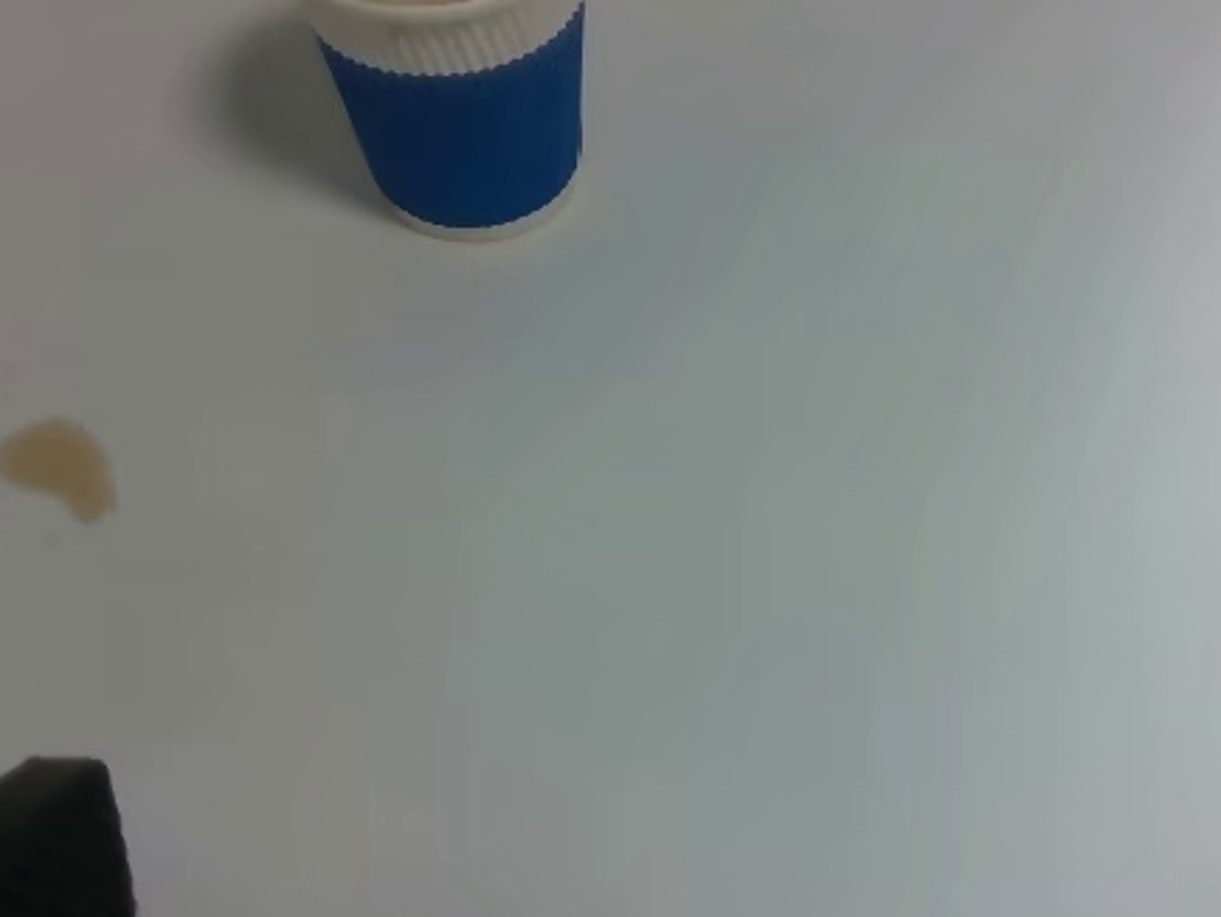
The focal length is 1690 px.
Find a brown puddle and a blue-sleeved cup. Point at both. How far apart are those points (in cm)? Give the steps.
Brown puddle: at (54, 468), depth ≈ 41.0 cm
Blue-sleeved cup: at (443, 29), depth ≈ 39.7 cm
Difference in the image plane ≈ 14.0 cm
Depth difference = 41.0 − 39.7 = 1.3 cm
Straight-line distance = √(difference in the image plane² + depth difference²) = √(14.0² + 1.3²) = 14.1 cm
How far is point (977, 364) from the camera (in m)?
0.438
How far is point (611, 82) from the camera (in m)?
0.503
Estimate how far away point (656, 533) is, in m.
0.403
